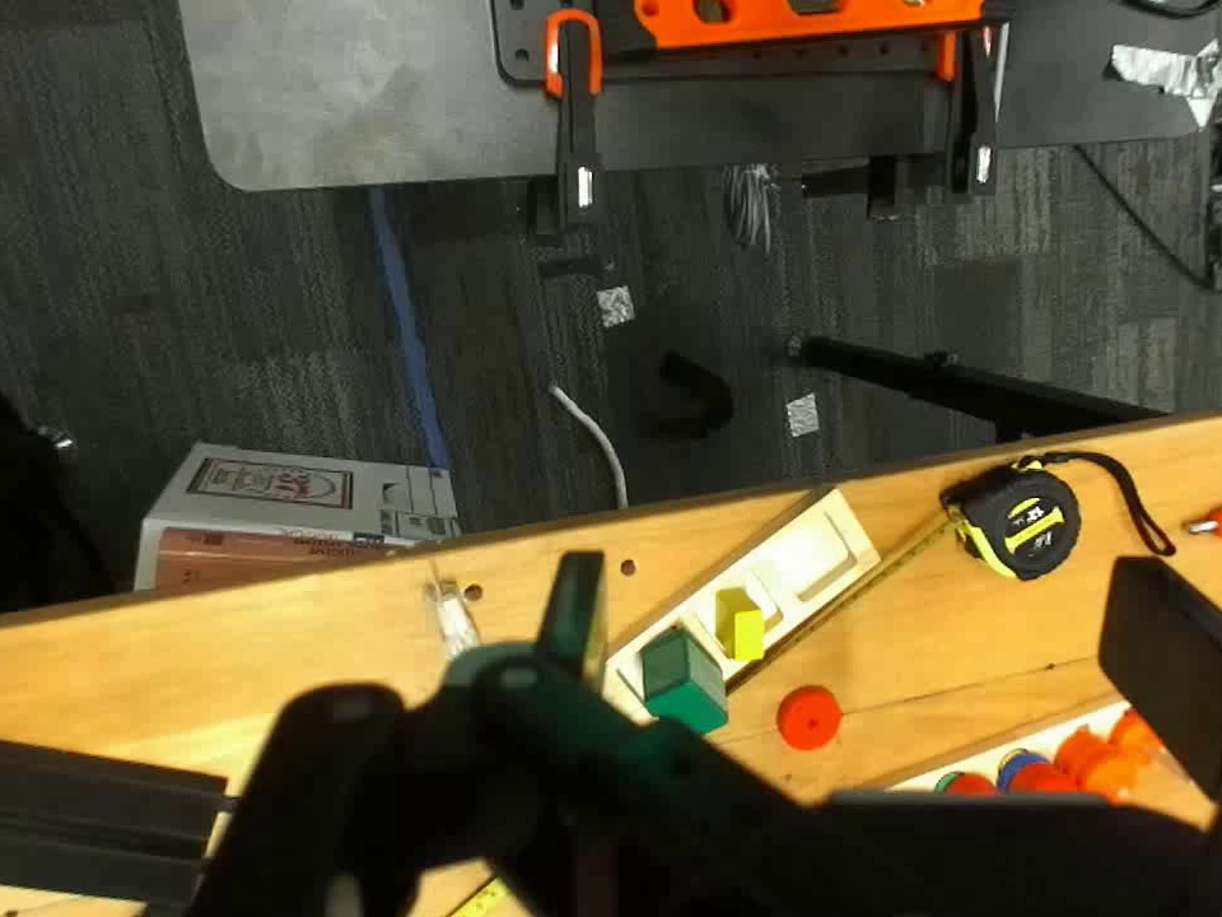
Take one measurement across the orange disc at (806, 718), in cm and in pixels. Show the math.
Physical size ≈ 3.7 cm
Edge pixels: (780, 733), (837, 702)
Size in pixels = √((837 − 780)² + (733 − 702)²) = 65 px
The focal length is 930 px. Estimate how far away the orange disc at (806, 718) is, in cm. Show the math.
Depth = focal length × physical size ÷ size in pixels = 930 × 3.7 ÷ 65 = 52.9 cm
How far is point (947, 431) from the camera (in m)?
1.59
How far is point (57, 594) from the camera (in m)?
1.11
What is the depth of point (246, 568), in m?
1.01
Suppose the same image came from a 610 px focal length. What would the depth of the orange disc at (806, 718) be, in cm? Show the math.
Depth = focal length × physical size ÷ size in pixels = 610 × 3.7 ÷ 65 = 34.7 cm
